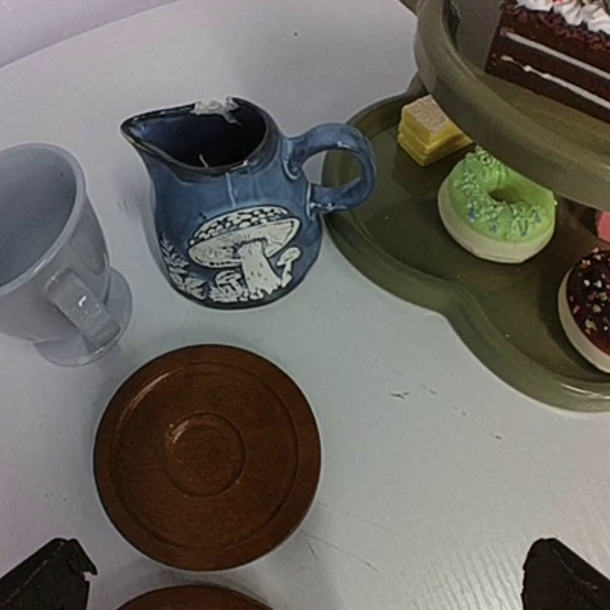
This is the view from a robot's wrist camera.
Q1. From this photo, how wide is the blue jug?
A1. About 112 mm.

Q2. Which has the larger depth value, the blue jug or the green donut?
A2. The green donut.

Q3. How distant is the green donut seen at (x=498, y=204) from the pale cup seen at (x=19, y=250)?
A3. About 250 mm.

